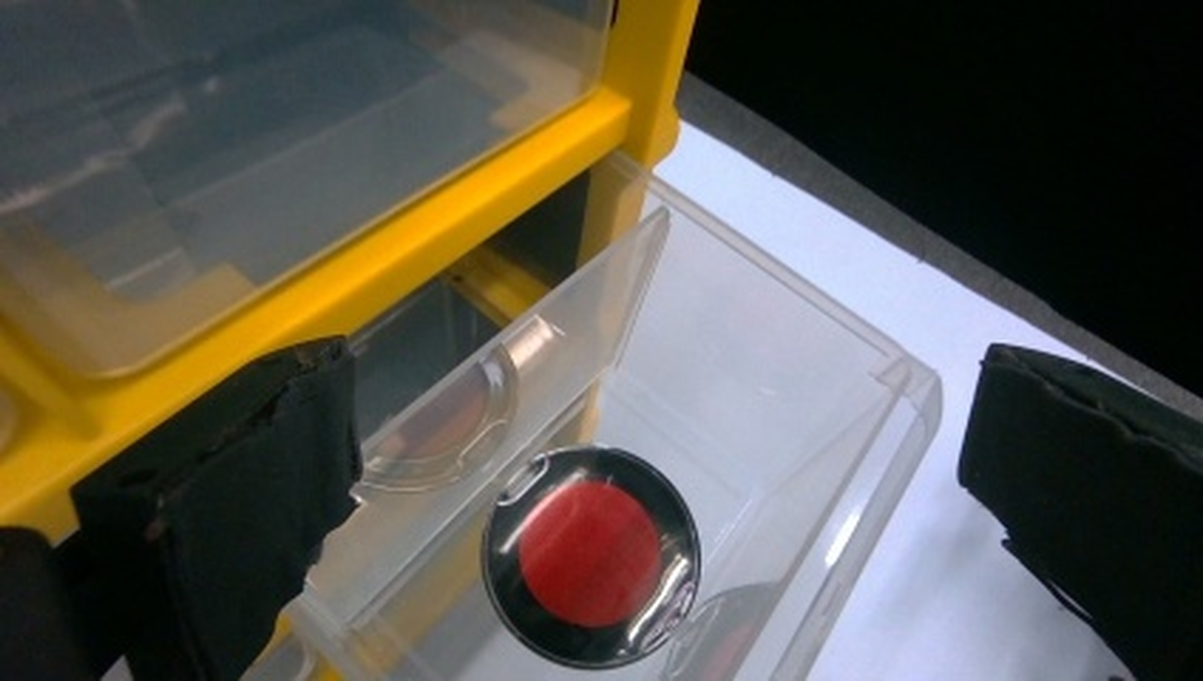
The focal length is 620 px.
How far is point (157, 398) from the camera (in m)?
0.092
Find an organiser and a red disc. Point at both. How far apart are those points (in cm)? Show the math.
Organiser: pixel (688, 358), depth ≈ 19.4 cm
Red disc: pixel (591, 534), depth ≈ 17.5 cm
Gap in the image plane ≈ 5.8 cm
Depth gap = 19.4 - 17.5 = 1.9 cm
Total distance = √(gap in the image plane² + depth gap²) = √(5.8² + 1.9²) = 6.1 cm
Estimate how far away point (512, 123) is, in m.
0.125
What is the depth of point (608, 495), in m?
0.182
